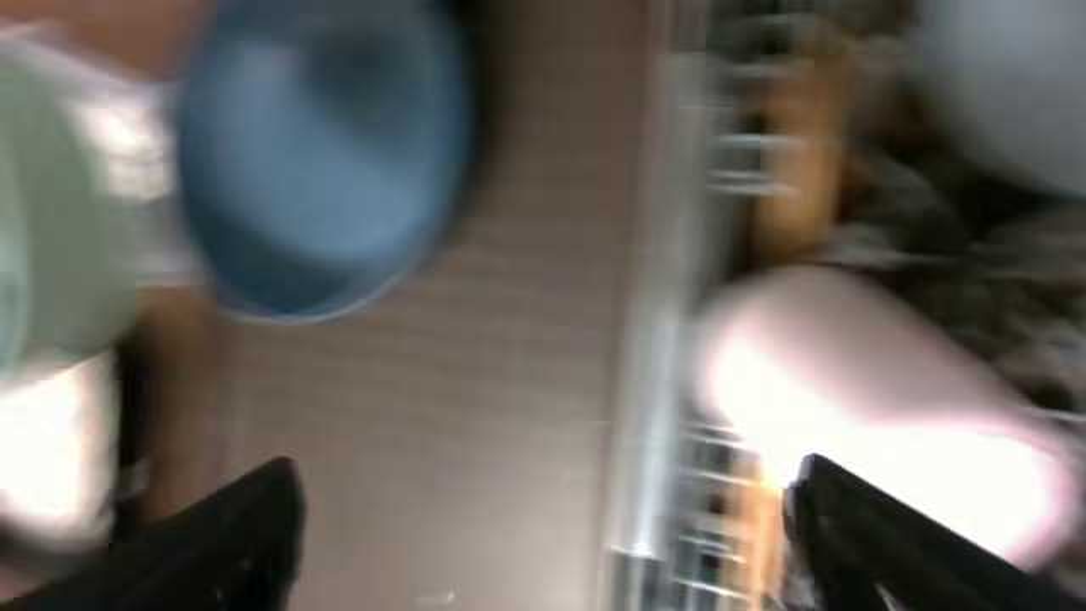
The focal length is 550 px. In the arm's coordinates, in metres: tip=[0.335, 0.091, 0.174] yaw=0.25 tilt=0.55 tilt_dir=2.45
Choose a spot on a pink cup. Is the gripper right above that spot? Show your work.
Pink cup: pixel (866, 382)
Going straight down, the gripper lands at: (669, 380)
Error right in the image ≈ 0.066 m
Error up in the image ≈ 0.014 m
Image right, in the arm's axes = (cos(yaw), sin(yaw)) = (cos(0.25), sin(0.25)) = (0.969, 0.247)
Image up, in the arm's axes = (-sin(yaw), cos(yaw)) = (-0.247, 0.969)
Move = error right × image right + error up × image up = 0.066 × (0.969, 0.247) + 0.014 × (-0.247, 0.969) = (0.060, 0.030) m
New position = tip + move = (0.335, 0.091) + (0.060, 0.030) = (0.395, 0.121) m
Distance to move = √(0.060² + 0.030²) = 0.067 m
Lined up (within 0.02 m)? 0.067 ≥ 0.02, so no
